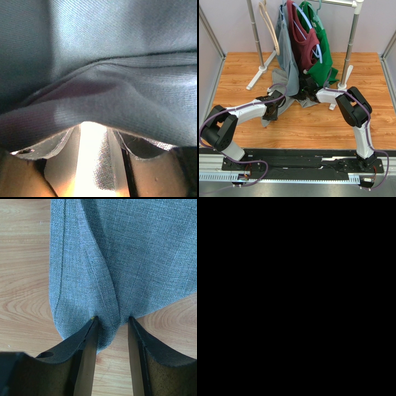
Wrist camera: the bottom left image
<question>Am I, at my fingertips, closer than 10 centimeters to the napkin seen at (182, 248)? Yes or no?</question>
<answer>yes</answer>
